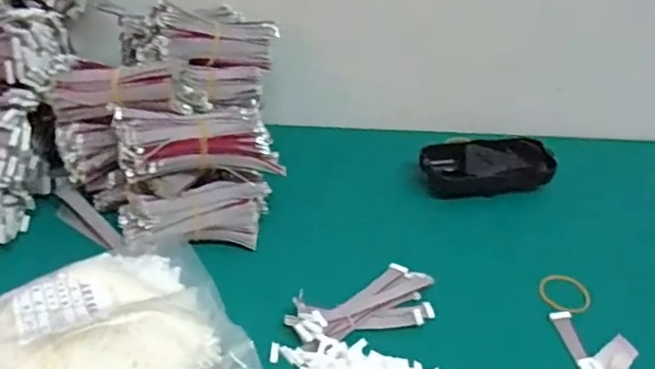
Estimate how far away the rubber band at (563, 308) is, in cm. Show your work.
Edges: (538, 289), (591, 298)
Actual span ≈ 3.7 cm
Span in the image = √((591 − 538)² + (298 − 289)²) = 54 px
Focal length ≈ 640 px
Distance from the camera = focal length × actual span / span in the image = 640 × 3.7 / 54 = 43.9 cm
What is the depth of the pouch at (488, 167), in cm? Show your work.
Edges: (421, 170), (557, 161)
Actual span ≈ 11.6 cm
Span in the image = √((557 − 421)² + (170 − 161)²) = 136 px
Distance from the camera = focal length × actual span / span in the image = 640 × 11.6 / 136 = 54.6 cm
